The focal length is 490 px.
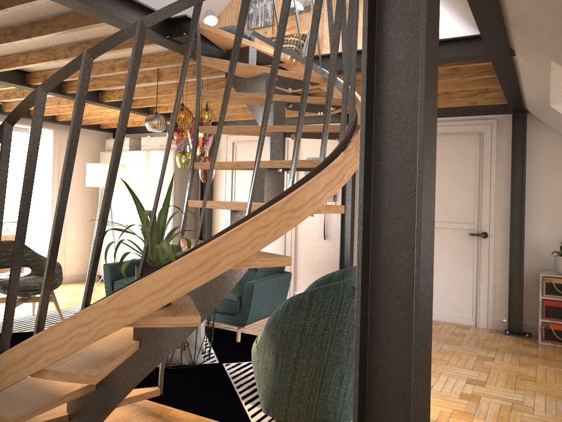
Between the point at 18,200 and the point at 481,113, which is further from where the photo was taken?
the point at 18,200

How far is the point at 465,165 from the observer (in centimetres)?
552

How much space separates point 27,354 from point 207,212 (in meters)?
5.17

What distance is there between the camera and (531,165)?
5203 millimetres

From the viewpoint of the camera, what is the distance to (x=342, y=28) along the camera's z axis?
3263 millimetres

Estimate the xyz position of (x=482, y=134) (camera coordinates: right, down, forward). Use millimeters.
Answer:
(2247, -617, 5418)

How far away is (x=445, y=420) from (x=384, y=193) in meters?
2.57

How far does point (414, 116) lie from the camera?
106 centimetres

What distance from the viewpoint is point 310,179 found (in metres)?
2.20

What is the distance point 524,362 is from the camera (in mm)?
4225

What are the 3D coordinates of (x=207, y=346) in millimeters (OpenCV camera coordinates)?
(-663, 1416, 4399)

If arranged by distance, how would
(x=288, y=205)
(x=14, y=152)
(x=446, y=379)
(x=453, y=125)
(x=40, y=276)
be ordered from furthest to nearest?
(x=14, y=152) → (x=453, y=125) → (x=40, y=276) → (x=446, y=379) → (x=288, y=205)

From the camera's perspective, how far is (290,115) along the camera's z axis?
19.8 feet

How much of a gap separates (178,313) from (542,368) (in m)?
3.48

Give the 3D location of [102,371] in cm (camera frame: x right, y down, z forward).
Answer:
(-72, 73, 196)

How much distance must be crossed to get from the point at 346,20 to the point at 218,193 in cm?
430

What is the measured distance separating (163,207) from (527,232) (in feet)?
14.5

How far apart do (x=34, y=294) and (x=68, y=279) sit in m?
2.72

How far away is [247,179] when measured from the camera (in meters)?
6.92

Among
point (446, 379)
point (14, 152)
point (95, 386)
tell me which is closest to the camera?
point (95, 386)

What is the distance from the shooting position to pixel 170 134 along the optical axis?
1.97m

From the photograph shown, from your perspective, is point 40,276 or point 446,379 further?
point 40,276

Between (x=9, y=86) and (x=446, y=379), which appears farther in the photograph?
(x=9, y=86)
